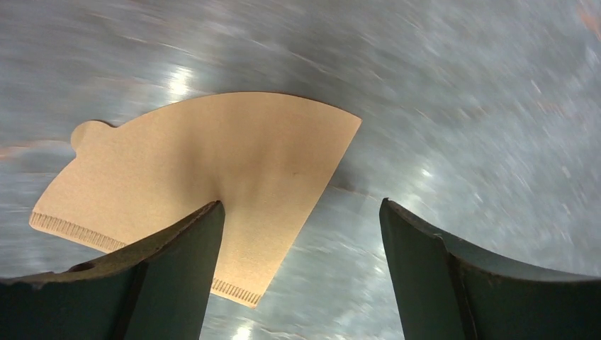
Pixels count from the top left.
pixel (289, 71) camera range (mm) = 143
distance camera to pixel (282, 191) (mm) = 156
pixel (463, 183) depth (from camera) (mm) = 178
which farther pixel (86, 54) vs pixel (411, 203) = pixel (411, 203)
